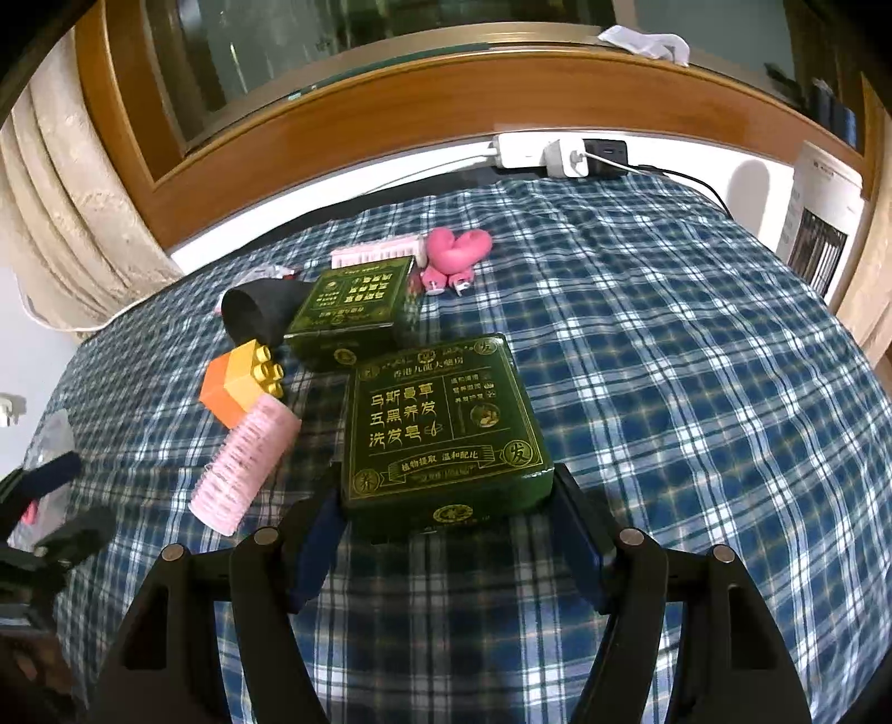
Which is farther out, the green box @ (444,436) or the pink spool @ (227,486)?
pink spool
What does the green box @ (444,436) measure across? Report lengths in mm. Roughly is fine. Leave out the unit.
62
